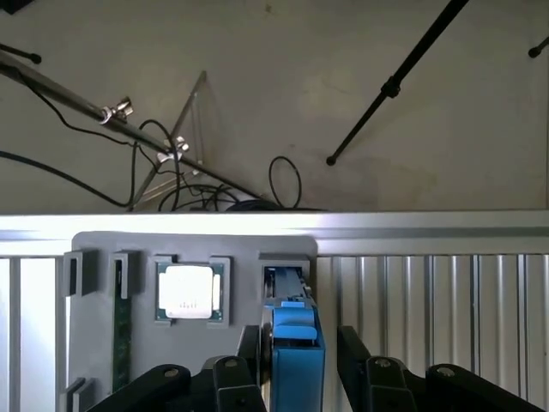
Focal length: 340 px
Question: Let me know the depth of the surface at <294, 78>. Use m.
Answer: 1.158 m

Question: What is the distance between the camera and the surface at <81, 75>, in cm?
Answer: 116.6 cm

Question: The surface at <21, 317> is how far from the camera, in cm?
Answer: 29.2 cm

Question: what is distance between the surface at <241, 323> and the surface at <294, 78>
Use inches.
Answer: 40.8 in

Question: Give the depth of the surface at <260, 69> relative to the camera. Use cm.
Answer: 115.9 cm

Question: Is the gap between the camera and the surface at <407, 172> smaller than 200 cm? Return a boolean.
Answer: True

